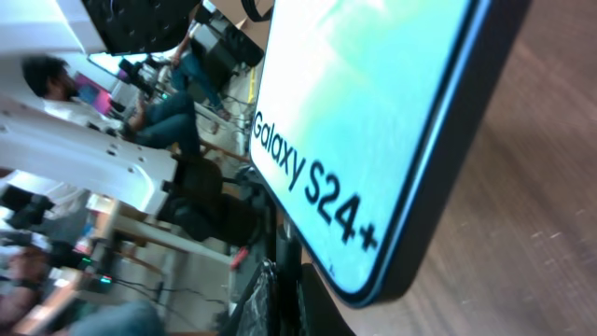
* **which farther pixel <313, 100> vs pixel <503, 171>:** pixel <503, 171>
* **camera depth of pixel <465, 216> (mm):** 265
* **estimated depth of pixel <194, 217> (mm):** 348
